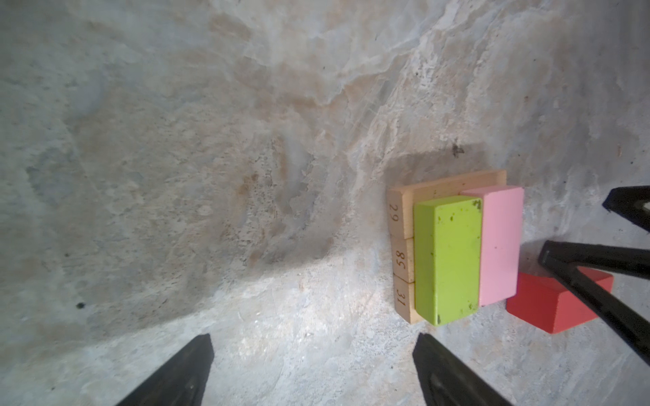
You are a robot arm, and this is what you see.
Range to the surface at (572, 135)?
17.0 centimetres
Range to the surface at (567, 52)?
15.5 centimetres
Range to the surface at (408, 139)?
13.0 centimetres
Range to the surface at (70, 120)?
8.6 centimetres
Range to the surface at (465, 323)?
16.8 centimetres
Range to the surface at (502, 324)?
18.1 centimetres
